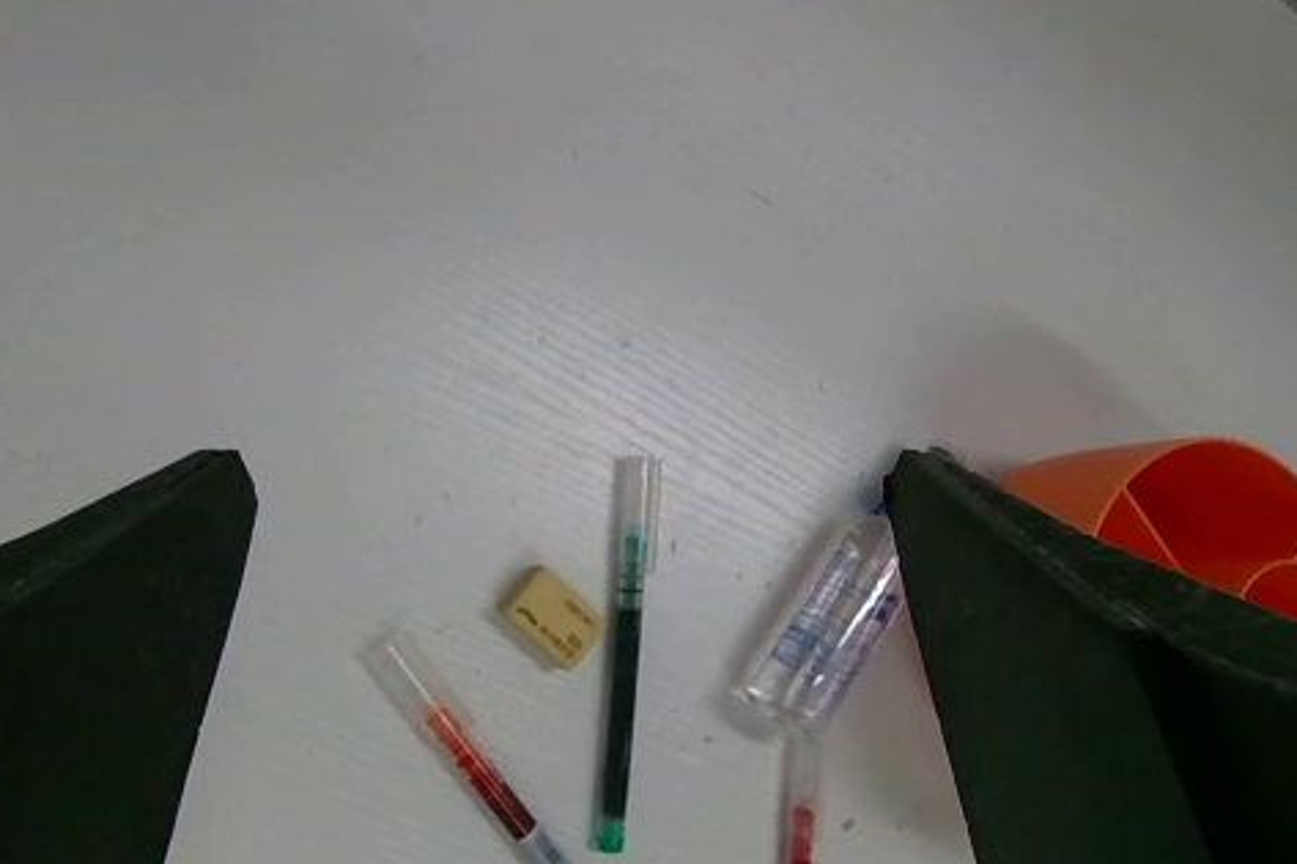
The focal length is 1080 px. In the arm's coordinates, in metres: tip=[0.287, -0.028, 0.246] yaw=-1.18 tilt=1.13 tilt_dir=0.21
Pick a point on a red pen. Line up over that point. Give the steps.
Red pen: pixel (802, 750)
Spot straight below the gripper: (349, 534)
Gap right in the picture ~ 0.175 m
Gap up in the picture ~ -0.080 m
Picture right, in the arm's axes = (cos(yaw), sin(yaw)) = (cos(-1.18), sin(-1.18)) = (0.381, -0.925)
Picture up, in the arm's axes = (-sin(yaw), cos(yaw)) = (0.925, 0.381)
Move = gap right * picture right + gap up * picture up = 0.175 * (0.381, -0.925) + (-0.080) * (0.925, 0.381) = (-0.007, -0.192) m
Goal = tip + move = (0.287, -0.028) + (-0.007, -0.192) = (0.280, -0.220) m
Length of the move = sqrt((-0.007)**2 + (-0.192)**2) = 0.192 m
Lined up before moving (within 0.02 m)? 0.192 >= 0.02, so no
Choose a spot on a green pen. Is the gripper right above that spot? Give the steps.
Green pen: pixel (637, 475)
Spot straight below the gripper: (349, 534)
Gap right in the picture ~ 0.106 m
Gap up in the picture ~ 0.023 m
Picture right, in the arm's axes = (cos(yaw), sin(yaw)) = (cos(-1.18), sin(-1.18)) = (0.381, -0.925)
Picture up, in the arm's axes = (-sin(yaw), cos(yaw)) = (0.925, 0.381)
Move = gap right * picture right + gap up * picture up = 0.106 * (0.381, -0.925) + 0.023 * (0.925, 0.381) = (0.062, -0.089) m
Goal = tip + move = (0.287, -0.028) + (0.062, -0.089) = (0.349, -0.117) m
Length of the move = sqrt(0.062**2 + (-0.089)**2) = 0.108 m
Lined up (within 0.02 m)? 0.108 >= 0.02, so no
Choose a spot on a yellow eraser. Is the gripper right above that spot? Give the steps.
Yellow eraser: pixel (558, 621)
Spot straight below the gripper: (349, 534)
Gap right in the picture ~ 0.071 m
Gap up in the picture ~ -0.029 m
Picture right, in the arm's axes = (cos(yaw), sin(yaw)) = (cos(-1.18), sin(-1.18)) = (0.381, -0.925)
Picture up, in the arm's axes = (-sin(yaw), cos(yaw)) = (0.925, 0.381)
Move = gap right * picture right + gap up * picture up = 0.071 * (0.381, -0.925) + (-0.029) * (0.925, 0.381) = (0.000, -0.077) m
Goal = tip + move = (0.287, -0.028) + (0.000, -0.077) = (0.287, -0.105) m
Length of the move = sqrt(0.000**2 + (-0.077)**2) = 0.077 m
Lined up (within 0.02 m)? 0.077 >= 0.02, so no
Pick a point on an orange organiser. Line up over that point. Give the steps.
Orange organiser: pixel (1216, 511)
Spot straight below the gripper: (349, 534)
Gap right in the picture ~ 0.330 m
Gap up in the picture ~ 0.010 m
Picture right, in the arm's axes = (cos(yaw), sin(yaw)) = (cos(-1.18), sin(-1.18)) = (0.381, -0.925)
Picture up, in the arm's axes = (-sin(yaw), cos(yaw)) = (0.925, 0.381)
Move = gap right * picture right + gap up * picture up = 0.330 * (0.381, -0.925) + 0.010 * (0.925, 0.381) = (0.135, -0.301) m
Goal = tip + move = (0.287, -0.028) + (0.135, -0.301) = (0.422, -0.329) m
Length of the move = sqrt(0.135**2 + (-0.301)**2) = 0.330 m
Lined up before moving (within 0.02 m)? 0.330 >= 0.02, so no
